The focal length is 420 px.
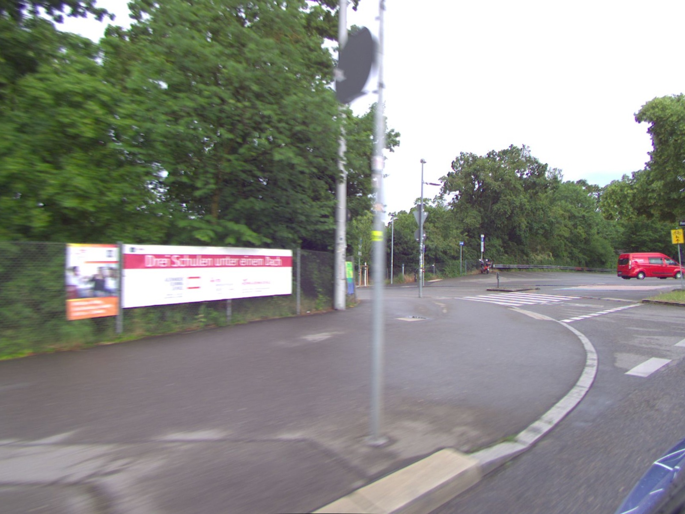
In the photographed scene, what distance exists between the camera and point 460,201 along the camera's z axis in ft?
145

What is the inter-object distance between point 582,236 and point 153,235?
61.9 m

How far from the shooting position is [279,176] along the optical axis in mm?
9230

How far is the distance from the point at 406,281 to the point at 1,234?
1268 inches

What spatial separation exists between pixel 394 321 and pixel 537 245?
160 feet

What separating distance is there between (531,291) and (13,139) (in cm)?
2152

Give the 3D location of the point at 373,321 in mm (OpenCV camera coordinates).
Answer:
(683, 1347, 9329)

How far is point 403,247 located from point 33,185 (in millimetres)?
33504

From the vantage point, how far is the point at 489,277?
3544 cm

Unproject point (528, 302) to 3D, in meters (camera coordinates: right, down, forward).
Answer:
(6.80, 1.61, 15.82)

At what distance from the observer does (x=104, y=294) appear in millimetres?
6600

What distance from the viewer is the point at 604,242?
63.1 metres

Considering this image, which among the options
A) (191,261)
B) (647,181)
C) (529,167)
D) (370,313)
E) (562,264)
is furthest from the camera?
(562,264)

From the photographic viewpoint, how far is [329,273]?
41.6 feet

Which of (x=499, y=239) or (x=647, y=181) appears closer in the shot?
(x=647, y=181)

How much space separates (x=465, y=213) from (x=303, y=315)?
4126 centimetres

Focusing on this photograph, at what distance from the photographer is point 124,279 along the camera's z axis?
689 centimetres

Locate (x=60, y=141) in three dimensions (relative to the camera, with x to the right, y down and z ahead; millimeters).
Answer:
(-5697, -2235, 8328)

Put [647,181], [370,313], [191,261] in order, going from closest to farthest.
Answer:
[191,261] < [370,313] < [647,181]

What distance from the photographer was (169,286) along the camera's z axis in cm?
750

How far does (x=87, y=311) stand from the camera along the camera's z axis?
642 cm

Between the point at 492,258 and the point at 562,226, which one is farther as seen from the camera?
the point at 562,226

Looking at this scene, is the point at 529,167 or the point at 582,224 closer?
the point at 529,167
